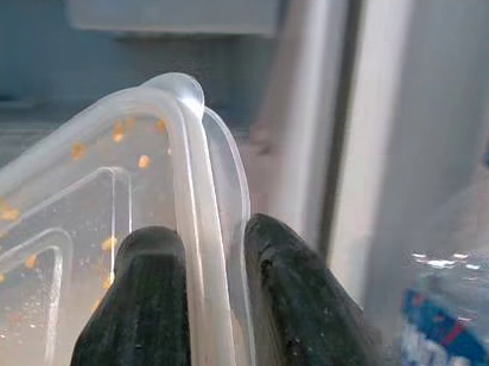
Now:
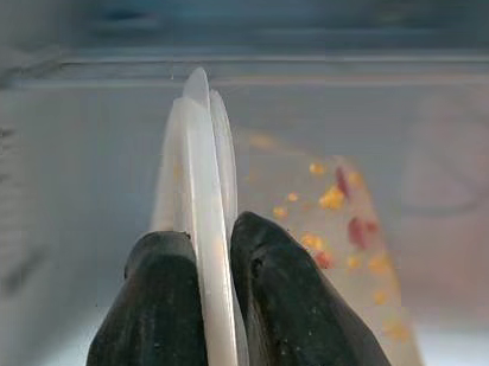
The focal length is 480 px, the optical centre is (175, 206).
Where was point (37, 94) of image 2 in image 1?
out of view
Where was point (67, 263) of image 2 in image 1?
out of view
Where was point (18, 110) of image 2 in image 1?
out of view
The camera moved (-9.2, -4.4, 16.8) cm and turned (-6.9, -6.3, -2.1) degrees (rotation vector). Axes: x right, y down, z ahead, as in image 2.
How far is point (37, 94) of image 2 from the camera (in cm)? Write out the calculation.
Match in image 1: out of view, so can't triangulate
Depth by eye: about 31.4 cm
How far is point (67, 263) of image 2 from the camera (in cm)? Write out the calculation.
Match in image 1: out of view, so can't triangulate
Depth by eye: about 38.4 cm
